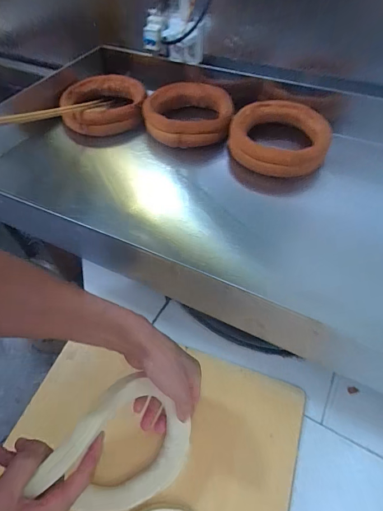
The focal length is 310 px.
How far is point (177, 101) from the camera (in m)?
0.781
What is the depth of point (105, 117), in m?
0.824
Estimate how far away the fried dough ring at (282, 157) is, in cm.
73.8
